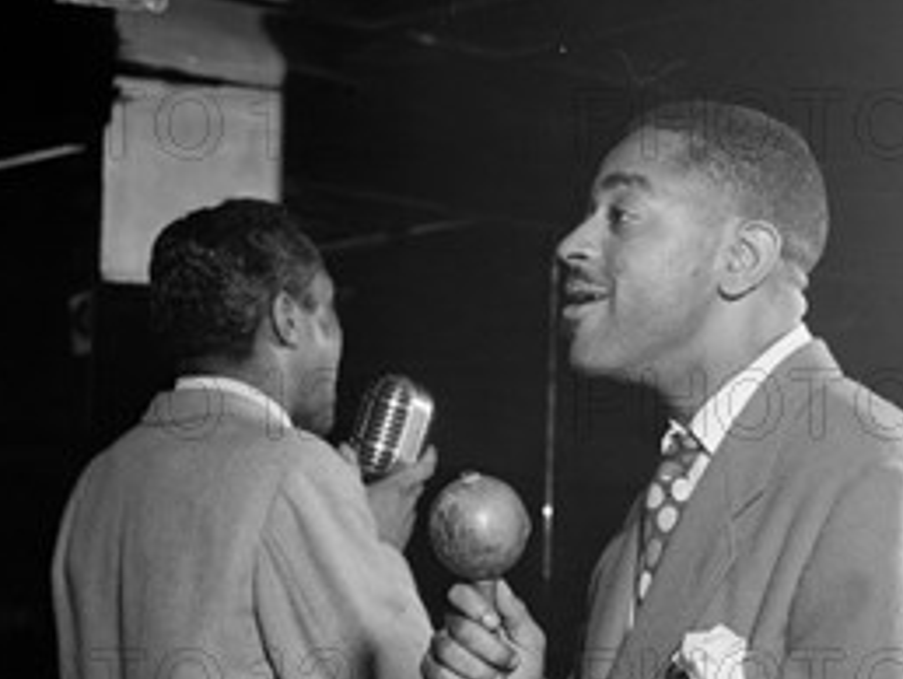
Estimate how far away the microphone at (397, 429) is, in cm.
352.9
